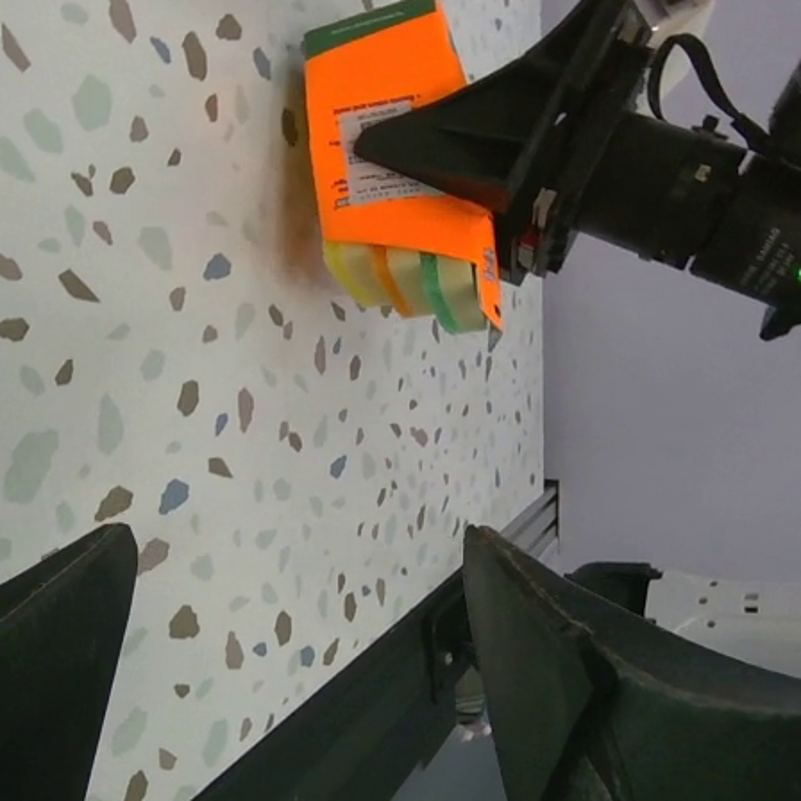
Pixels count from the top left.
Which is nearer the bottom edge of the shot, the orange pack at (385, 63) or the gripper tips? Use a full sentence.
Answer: The gripper tips are closer to the bottom edge than the orange pack at (385, 63).
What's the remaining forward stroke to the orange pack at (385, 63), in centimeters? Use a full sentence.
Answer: Counting only the direction the gripper points, the orange pack at (385, 63) is ahead of the jaw tips by 26 centimeters.
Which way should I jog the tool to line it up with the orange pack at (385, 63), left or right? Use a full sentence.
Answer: For alignment with the orange pack at (385, 63), the direction of travel is right.
